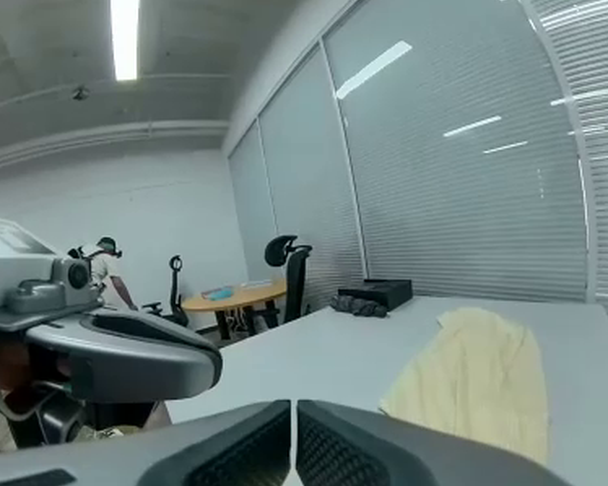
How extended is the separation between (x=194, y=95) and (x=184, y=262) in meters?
2.250

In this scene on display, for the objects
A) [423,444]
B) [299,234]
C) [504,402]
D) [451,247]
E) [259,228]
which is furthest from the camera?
[259,228]

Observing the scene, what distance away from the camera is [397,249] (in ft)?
3.973

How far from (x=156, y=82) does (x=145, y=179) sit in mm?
1219

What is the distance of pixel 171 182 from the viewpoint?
2.910m

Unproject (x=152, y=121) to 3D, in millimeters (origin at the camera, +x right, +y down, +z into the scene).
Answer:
(-1891, -1582, 2696)

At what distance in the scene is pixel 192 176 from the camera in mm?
3040

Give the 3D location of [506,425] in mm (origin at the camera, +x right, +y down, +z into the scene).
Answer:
(289, 246, 230)

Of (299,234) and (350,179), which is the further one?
(299,234)

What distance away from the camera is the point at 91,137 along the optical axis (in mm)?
2165

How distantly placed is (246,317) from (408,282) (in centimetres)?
152.1

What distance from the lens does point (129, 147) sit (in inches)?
105.48

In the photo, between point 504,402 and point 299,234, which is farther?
point 299,234

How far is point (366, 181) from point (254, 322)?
1518 millimetres

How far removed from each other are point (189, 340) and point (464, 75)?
3.939 feet

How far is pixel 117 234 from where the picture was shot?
2.552 metres

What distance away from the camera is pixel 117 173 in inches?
102.38

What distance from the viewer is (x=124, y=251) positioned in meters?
2.570

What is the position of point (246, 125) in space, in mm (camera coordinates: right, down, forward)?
(-607, -1260, 2502)

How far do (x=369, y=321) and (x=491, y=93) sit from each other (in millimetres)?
951

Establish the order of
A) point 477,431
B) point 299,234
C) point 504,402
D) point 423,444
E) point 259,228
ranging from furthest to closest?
point 259,228
point 299,234
point 504,402
point 477,431
point 423,444

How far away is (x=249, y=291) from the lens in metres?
1.782

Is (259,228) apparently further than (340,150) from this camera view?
Yes
